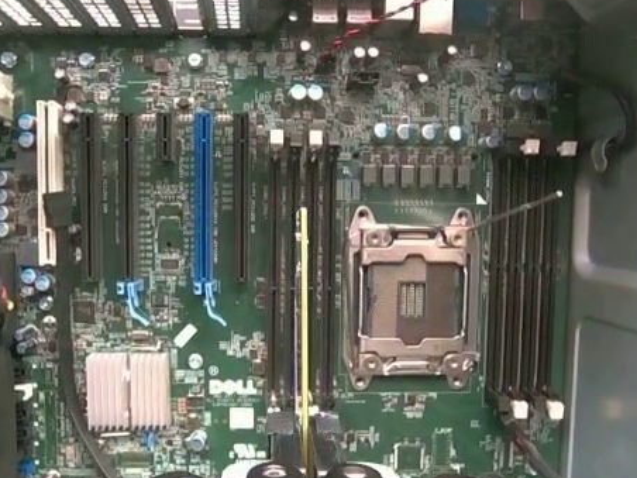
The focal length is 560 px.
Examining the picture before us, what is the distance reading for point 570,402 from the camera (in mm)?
331

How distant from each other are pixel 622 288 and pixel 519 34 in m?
0.149

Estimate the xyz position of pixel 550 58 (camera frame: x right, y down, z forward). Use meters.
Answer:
(0.130, -0.102, 0.328)

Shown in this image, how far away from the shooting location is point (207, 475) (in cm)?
31.0

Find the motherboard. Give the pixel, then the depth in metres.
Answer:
[438, 419], 0.327 metres

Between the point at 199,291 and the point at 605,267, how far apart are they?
21.8 cm

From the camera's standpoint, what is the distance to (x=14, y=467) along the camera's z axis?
0.270 metres

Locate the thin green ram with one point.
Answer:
(305, 320)

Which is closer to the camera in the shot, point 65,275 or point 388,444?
point 65,275

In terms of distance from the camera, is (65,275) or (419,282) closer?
(65,275)

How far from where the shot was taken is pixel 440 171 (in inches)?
12.44

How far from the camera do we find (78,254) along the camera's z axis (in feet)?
0.977

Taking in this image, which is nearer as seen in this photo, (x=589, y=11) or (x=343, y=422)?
(x=589, y=11)

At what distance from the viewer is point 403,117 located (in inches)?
12.53

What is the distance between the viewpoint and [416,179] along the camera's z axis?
12.54 inches

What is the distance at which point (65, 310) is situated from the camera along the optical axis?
29.3cm

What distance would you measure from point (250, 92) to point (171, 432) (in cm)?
19.7

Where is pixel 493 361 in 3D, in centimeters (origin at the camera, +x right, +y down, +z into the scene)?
(10.0, 7.1, 32.6)

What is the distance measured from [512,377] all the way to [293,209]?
0.518 feet
